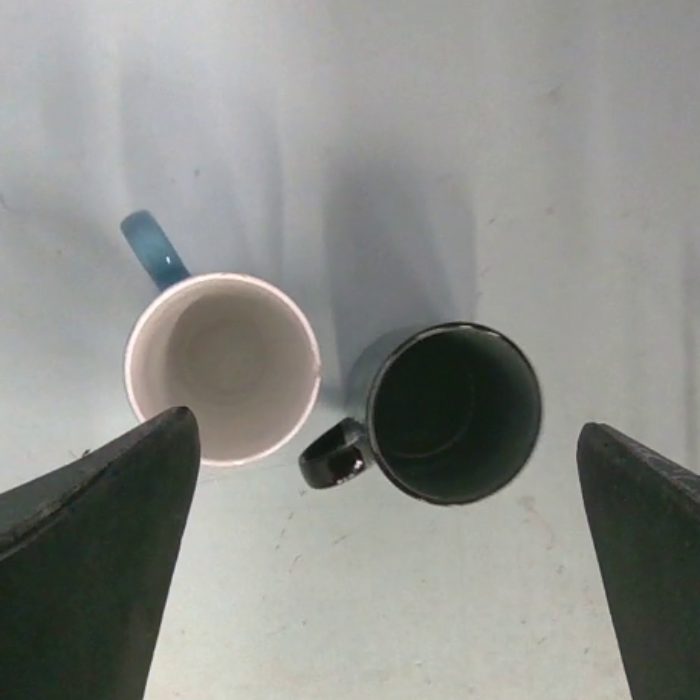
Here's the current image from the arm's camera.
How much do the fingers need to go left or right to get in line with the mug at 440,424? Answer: 0.031 m right
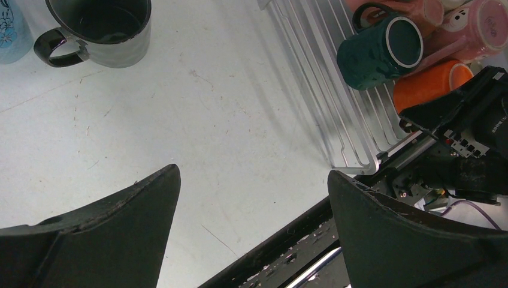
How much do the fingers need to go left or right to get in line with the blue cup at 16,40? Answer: 0.231 m left
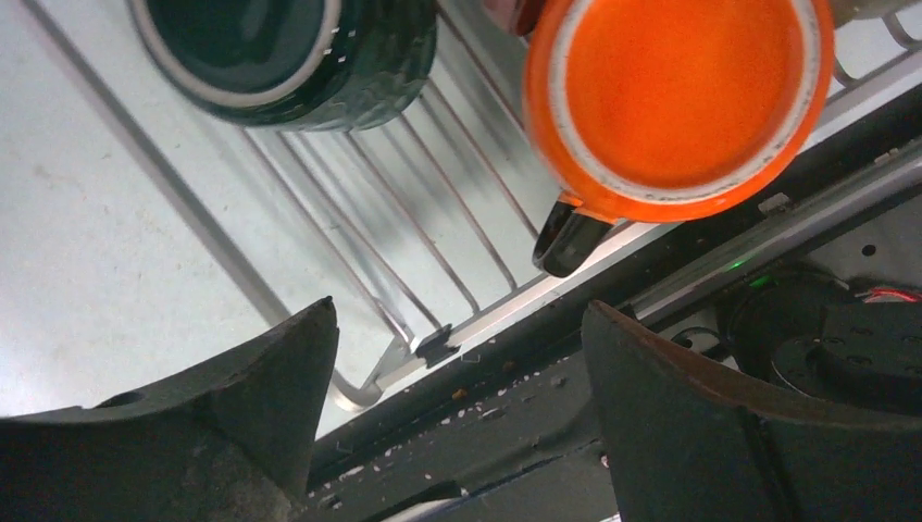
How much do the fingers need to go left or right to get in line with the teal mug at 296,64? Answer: 0.050 m left
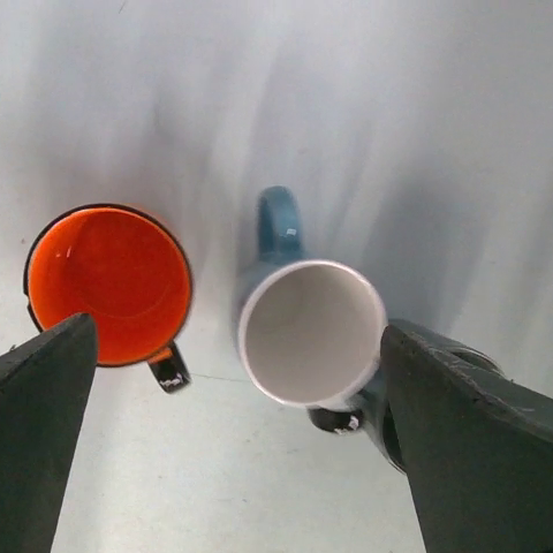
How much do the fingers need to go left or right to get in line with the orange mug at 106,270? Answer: 0.090 m left
